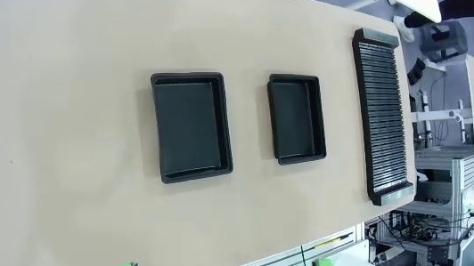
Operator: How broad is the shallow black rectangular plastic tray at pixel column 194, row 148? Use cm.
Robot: 12.9 centimeters
